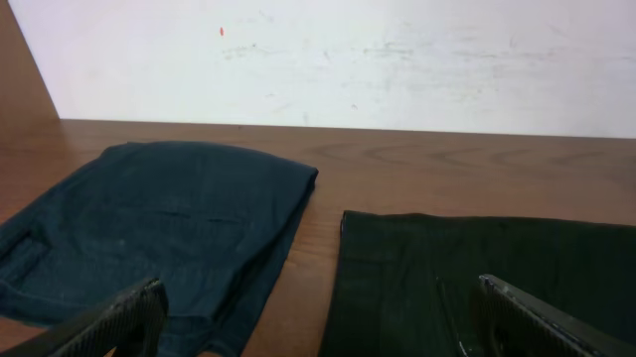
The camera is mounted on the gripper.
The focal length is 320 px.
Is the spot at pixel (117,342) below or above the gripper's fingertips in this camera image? Below
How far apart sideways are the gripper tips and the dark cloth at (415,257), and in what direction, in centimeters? right 9.4
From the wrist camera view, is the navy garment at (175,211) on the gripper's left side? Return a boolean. True
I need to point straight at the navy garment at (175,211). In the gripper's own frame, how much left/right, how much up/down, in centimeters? left 14.3; down 9.6
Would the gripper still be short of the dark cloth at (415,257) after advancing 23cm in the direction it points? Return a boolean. False
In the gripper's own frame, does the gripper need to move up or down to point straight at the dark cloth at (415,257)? down
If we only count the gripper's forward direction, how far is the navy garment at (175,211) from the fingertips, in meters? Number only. 0.199
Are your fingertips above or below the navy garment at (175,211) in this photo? Below
